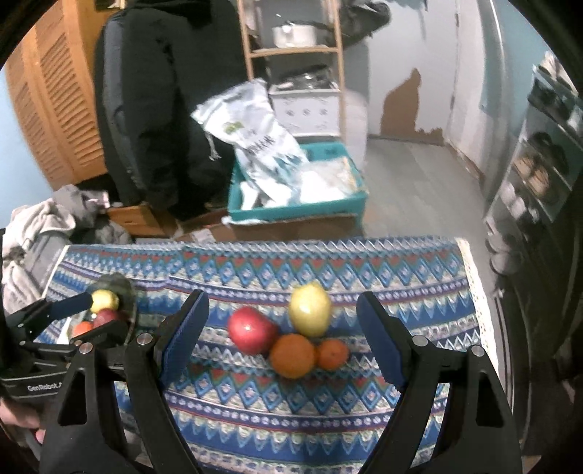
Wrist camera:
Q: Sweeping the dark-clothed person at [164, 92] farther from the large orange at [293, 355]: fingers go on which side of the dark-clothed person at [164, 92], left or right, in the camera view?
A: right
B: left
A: A
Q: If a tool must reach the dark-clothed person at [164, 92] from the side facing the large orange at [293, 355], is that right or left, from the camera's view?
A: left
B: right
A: B
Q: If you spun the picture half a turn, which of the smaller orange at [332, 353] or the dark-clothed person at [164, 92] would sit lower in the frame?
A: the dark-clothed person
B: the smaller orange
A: A
